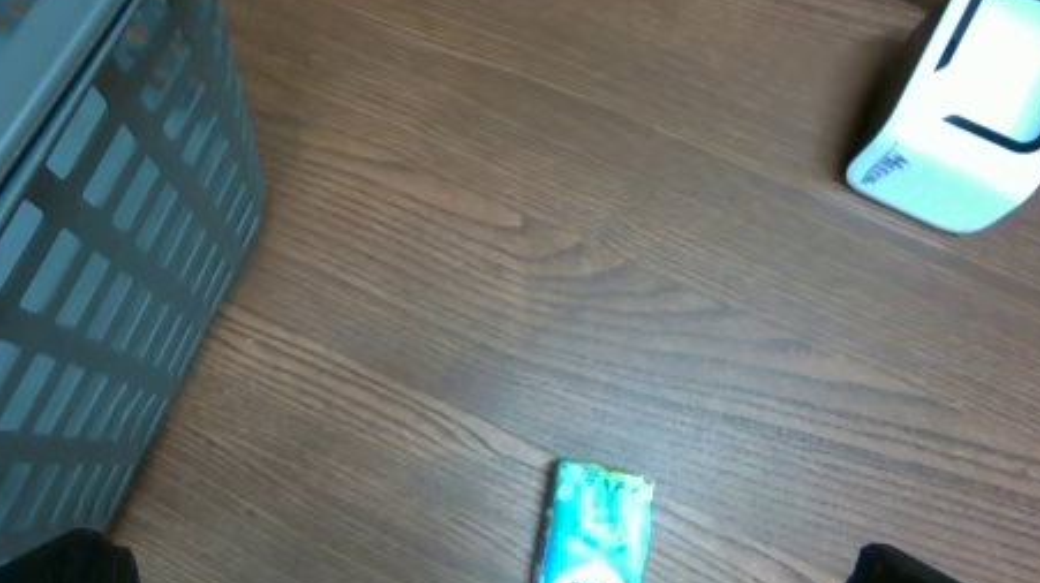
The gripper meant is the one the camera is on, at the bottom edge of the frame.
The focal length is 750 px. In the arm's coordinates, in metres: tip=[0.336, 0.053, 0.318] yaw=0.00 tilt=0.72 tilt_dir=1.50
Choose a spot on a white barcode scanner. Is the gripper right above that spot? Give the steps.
White barcode scanner: pixel (953, 162)
Going straight down, the gripper lands at: (439, 528)
Offset right in the picture ≈ 0.278 m
Offset up in the picture ≈ 0.199 m
Picture right, in the arm's axes = (cos(yaw), sin(yaw)) = (cos(0.00), sin(0.00)) = (1.000, 0.000)
Picture up, in the arm's axes = (-sin(yaw), cos(yaw)) = (0.000, 1.000)
Move = offset right × picture right + offset up × picture up = 0.278 × (1.000, 0.000) + 0.199 × (0.000, 1.000) = (0.278, 0.199) m
Target = tip + move = (0.336, 0.053) + (0.278, 0.199) = (0.614, 0.252) m
Distance to move = √(0.278² + 0.199²) = 0.342 m
Lined up (within 0.02 m)? 0.342 ≥ 0.02, so no
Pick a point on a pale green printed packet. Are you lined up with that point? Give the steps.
Pale green printed packet: pixel (600, 517)
Going straight down, the gripper lands at: (439, 528)
Offset right in the picture ≈ 0.083 m
Offset up in the picture ≈ 0.007 m
Picture right, in the arm's axes = (cos(yaw), sin(yaw)) = (cos(0.00), sin(0.00)) = (1.000, 0.000)
Picture up, in the arm's axes = (-sin(yaw), cos(yaw)) = (0.000, 1.000)
Move = offset right × picture right + offset up × picture up = 0.083 × (1.000, 0.000) + 0.007 × (0.000, 1.000) = (0.083, 0.007) m
Target = tip + move = (0.336, 0.053) + (0.083, 0.007) = (0.419, 0.060) m
Distance to move = √(0.083² + 0.007²) = 0.083 m
Lined up (within 0.02 m)? 0.083 ≥ 0.02, so no
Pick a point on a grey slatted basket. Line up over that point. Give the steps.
Grey slatted basket: pixel (5, 183)
Going straight down, the gripper lands at: (439, 528)
Offset right in the picture ≈ -0.100 m
Offset up in the picture ≈ 0.076 m
Picture right, in the arm's axes = (cos(yaw), sin(yaw)) = (cos(0.00), sin(0.00)) = (1.000, 0.000)
Picture up, in the arm's axes = (-sin(yaw), cos(yaw)) = (0.000, 1.000)
Move = offset right × picture right + offset up × picture up = -0.100 × (1.000, 0.000) + 0.076 × (0.000, 1.000) = (-0.100, 0.076) m
Target = tip + move = (0.336, 0.053) + (-0.100, 0.076) = (0.236, 0.129) m
Distance to move = √((-0.100)² + 0.076²) = 0.126 m
Lined up before moving (within 0.02 m)? 0.126 ≥ 0.02, so no
